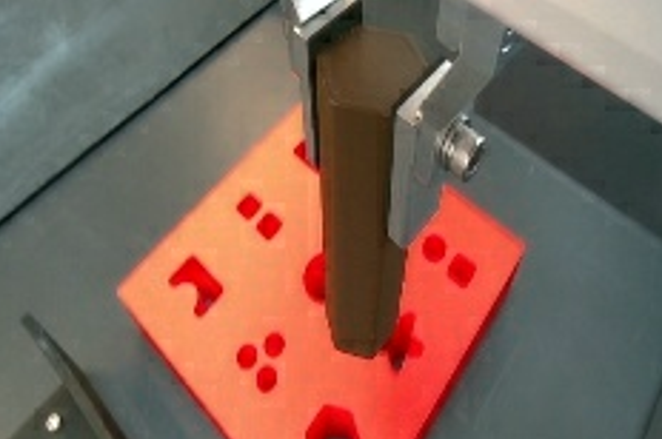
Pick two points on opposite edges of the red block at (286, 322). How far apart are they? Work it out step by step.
Actual span ≈ 23.5 cm
Edge pixels: (159, 249), (438, 409)
Span in the image = √((438 − 159)² + (409 − 249)²) = 322 px
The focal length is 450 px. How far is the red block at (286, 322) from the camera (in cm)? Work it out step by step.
Distance from the camera = focal length × actual span / span in the image = 450 × 23.5 / 322 = 32.8 cm
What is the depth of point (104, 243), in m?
0.422
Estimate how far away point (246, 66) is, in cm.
52.6
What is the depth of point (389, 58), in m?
0.126
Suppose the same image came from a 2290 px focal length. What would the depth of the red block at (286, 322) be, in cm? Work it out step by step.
Distance from the camera = focal length × actual span / span in the image = 2290 × 23.5 / 322 = 167.1 cm
